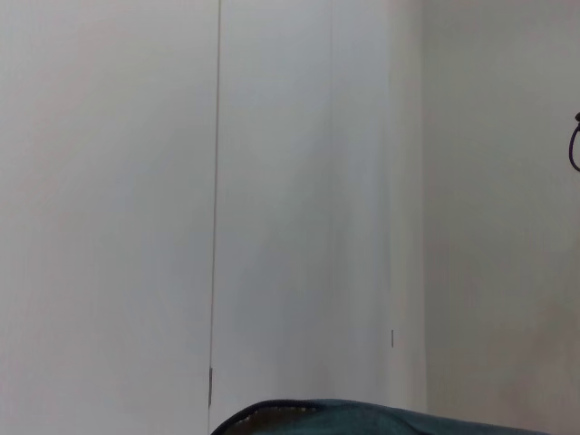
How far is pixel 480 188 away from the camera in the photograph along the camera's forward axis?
1530 millimetres

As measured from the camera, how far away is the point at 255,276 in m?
0.727

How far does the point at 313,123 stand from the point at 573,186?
0.877 meters

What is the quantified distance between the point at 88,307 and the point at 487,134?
132.5cm

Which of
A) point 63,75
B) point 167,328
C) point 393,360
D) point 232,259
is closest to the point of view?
point 63,75

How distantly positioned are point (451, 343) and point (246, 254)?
0.991 metres

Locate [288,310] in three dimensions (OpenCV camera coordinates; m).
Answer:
(0.006, 0.133, 0.811)

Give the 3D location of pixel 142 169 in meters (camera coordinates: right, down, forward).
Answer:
(-0.139, -0.049, 0.545)

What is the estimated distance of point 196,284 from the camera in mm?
615

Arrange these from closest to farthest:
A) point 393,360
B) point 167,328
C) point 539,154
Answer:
point 167,328
point 393,360
point 539,154

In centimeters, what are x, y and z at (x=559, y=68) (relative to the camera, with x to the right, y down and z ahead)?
(73.1, -40.3, 148.0)

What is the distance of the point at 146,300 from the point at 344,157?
580mm

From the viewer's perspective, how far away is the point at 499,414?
1.445 meters

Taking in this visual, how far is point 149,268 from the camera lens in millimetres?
549

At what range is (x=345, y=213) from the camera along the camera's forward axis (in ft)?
3.353

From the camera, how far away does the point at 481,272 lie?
59.24 inches

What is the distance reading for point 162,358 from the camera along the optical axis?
22.19 inches

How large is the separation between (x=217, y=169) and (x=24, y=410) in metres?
0.337

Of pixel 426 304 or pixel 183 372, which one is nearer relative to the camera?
pixel 183 372

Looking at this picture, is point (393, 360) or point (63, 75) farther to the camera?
point (393, 360)

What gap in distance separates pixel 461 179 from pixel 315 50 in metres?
0.782

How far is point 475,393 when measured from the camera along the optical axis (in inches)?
58.07

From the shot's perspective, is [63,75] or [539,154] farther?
[539,154]
